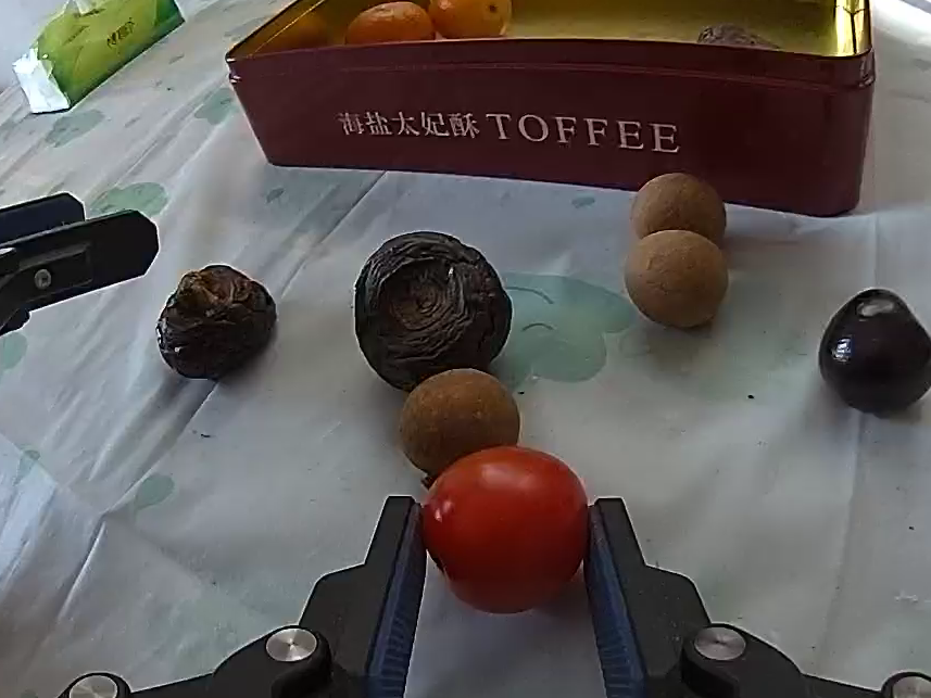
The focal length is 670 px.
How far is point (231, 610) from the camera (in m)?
0.136
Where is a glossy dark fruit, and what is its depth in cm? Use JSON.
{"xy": [878, 356], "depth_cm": 12.5}
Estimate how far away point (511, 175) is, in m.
0.218
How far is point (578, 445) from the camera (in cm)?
14.8
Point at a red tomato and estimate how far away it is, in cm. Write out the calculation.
Pixel: (504, 518)
Edges: (482, 451), (534, 605)
Apparent size = √((534 - 482)² + (605 - 451)²) = 163 px
Real size ≈ 2.9 cm
Depth = focal length × real size / apparent size = 670 × 2.9 / 163 = 11.9 cm
